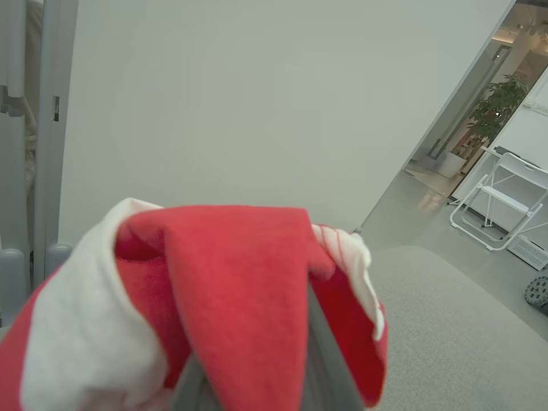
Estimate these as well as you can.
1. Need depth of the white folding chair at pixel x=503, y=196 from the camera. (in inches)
It's roughly 84.5in from the lens.
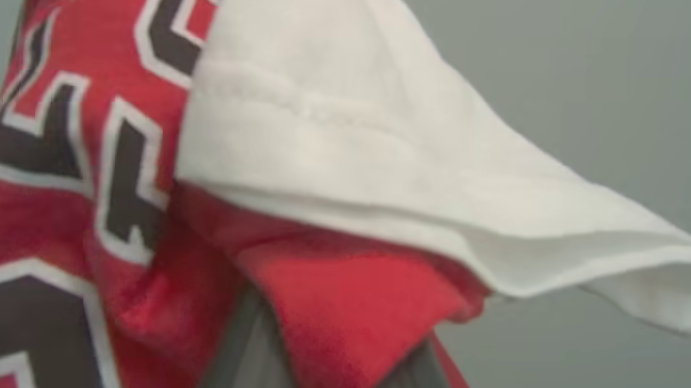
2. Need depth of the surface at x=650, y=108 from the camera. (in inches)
It's roughly 17.5in from the lens.
